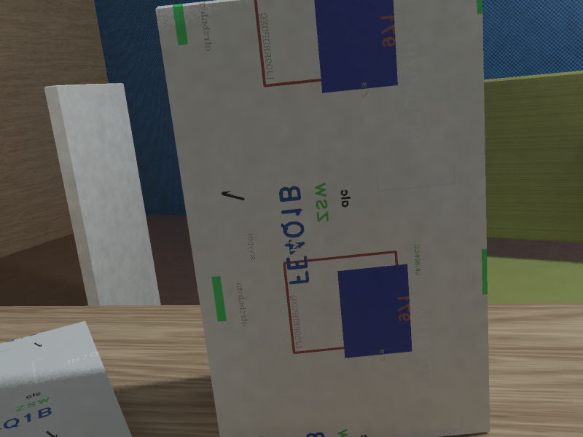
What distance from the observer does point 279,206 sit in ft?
0.592

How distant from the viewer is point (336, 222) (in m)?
0.182

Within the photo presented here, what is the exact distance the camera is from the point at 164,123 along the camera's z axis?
13.291ft

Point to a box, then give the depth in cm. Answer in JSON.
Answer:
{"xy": [336, 211], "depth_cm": 18.1}

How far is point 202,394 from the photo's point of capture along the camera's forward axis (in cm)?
24.9

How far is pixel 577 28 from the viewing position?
2638mm

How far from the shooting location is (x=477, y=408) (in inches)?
7.86

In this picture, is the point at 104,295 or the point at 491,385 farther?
the point at 104,295

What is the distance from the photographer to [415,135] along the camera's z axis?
176 millimetres

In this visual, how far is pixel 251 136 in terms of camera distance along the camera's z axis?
0.574 ft

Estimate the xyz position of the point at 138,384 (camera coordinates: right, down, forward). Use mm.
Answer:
(-74, 80, 264)

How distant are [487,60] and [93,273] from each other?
2.224 m

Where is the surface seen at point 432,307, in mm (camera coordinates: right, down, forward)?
(49, 31, 190)

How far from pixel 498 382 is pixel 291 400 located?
0.096 metres

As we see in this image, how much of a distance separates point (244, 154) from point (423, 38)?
6.7 centimetres

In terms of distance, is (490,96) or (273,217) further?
(490,96)

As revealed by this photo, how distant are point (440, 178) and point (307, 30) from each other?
0.064m

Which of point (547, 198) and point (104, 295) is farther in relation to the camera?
point (104, 295)
